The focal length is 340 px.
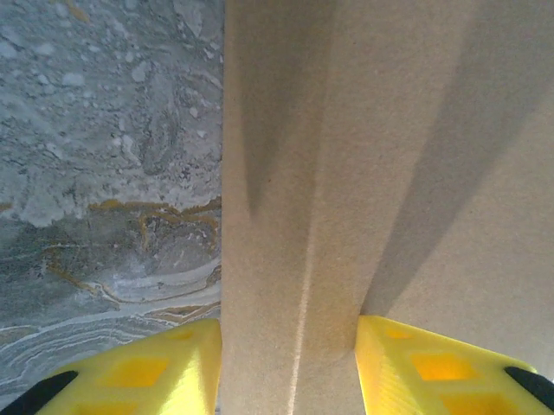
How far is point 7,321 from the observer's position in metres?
0.087

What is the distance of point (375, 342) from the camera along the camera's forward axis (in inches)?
2.92

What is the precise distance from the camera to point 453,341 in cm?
7.2

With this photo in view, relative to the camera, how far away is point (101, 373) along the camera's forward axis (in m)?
0.064

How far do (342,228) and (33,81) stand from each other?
0.077 m

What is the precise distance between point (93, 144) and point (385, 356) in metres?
0.085

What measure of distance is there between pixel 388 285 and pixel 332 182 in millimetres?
35

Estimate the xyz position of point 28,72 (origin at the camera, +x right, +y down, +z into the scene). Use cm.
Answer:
(-5.5, -3.0, 7.3)

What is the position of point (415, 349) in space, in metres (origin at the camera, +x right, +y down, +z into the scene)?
(0.028, 0.029, 0.070)

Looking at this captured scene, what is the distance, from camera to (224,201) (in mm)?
116

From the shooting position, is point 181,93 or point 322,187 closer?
point 322,187

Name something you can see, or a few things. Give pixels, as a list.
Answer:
- raised cardboard wall (286, 173)

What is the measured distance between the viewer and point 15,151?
0.076m

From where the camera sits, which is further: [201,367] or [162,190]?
[162,190]

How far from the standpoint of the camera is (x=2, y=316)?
0.282 ft

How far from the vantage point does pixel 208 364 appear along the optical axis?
0.081 metres
